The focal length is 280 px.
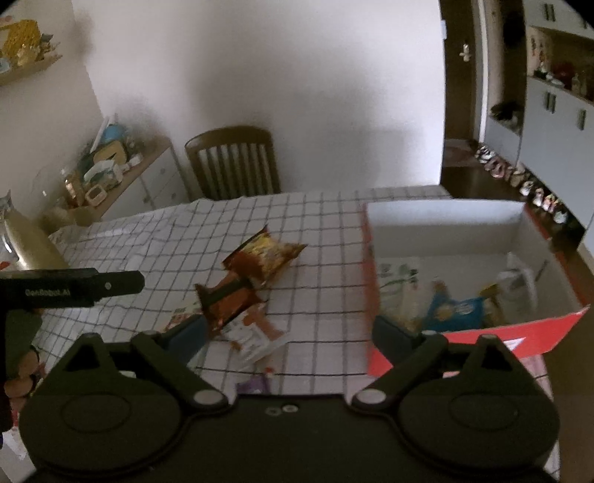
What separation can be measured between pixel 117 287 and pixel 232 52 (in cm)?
111.7

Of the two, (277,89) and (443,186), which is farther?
(443,186)

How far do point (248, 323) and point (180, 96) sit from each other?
44.87 inches

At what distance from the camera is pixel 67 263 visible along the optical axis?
57.5 cm

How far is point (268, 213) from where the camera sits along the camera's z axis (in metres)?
0.597

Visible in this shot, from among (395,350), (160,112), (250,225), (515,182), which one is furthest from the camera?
(515,182)

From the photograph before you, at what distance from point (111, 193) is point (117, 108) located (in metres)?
0.578

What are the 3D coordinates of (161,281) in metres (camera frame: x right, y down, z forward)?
(-0.253, 0.054, 0.494)

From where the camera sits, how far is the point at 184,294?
1.501ft

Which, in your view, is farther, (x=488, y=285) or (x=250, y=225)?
(x=250, y=225)

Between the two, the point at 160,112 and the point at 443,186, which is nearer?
the point at 160,112

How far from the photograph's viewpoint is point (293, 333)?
14.59 inches

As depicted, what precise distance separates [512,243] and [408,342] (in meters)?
0.441

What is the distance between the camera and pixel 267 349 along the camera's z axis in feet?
1.041

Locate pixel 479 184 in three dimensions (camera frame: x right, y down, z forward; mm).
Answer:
(1574, -580, 1880)

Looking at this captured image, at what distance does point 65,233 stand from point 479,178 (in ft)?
9.055

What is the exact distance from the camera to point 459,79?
2023mm

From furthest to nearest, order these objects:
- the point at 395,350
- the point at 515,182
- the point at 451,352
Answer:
the point at 515,182 > the point at 395,350 > the point at 451,352

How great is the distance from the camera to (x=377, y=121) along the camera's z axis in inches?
42.31

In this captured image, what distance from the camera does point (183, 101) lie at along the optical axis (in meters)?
1.051

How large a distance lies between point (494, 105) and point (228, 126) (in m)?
2.676

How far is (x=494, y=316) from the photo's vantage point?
0.281m

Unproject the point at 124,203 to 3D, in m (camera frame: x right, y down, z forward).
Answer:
(-0.613, -0.184, 0.872)
